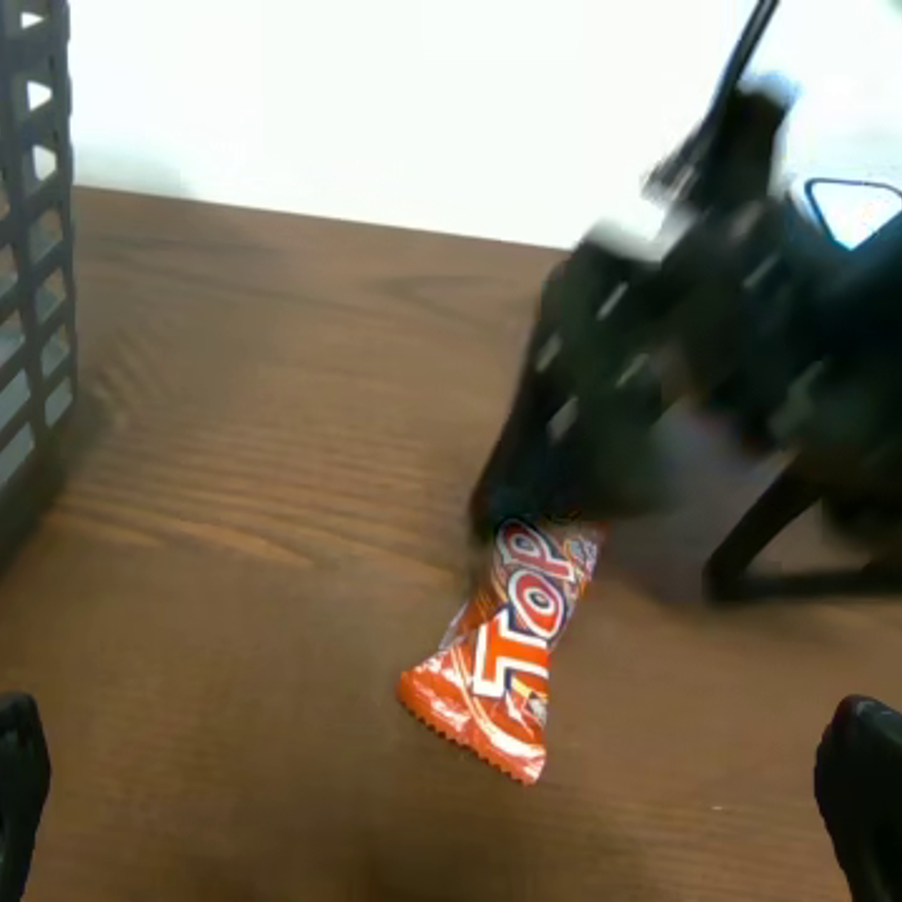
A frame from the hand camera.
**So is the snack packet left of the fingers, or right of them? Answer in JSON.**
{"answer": "right"}

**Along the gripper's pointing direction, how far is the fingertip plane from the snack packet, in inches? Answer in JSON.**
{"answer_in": 5.4}

